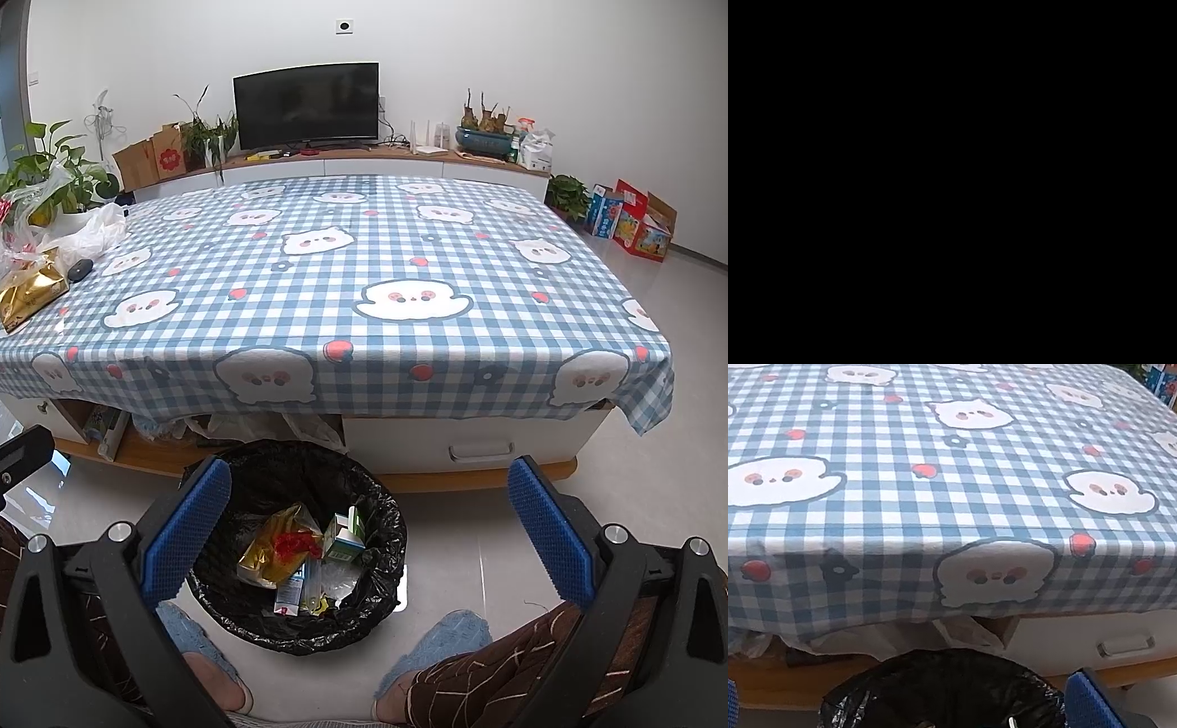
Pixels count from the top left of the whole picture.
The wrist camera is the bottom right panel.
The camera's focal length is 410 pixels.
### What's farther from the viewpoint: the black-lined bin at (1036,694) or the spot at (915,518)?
The black-lined bin at (1036,694) sits farther back.

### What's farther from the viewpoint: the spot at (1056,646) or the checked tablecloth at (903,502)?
The spot at (1056,646) sits farther back.

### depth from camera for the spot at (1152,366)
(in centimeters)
I'd estimate 198.3 cm.

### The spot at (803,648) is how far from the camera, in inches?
It's 19.2 in away.

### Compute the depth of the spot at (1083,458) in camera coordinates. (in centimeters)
Around 45.9 cm.

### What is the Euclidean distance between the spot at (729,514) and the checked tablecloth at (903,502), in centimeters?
Approximately 14.5 cm.

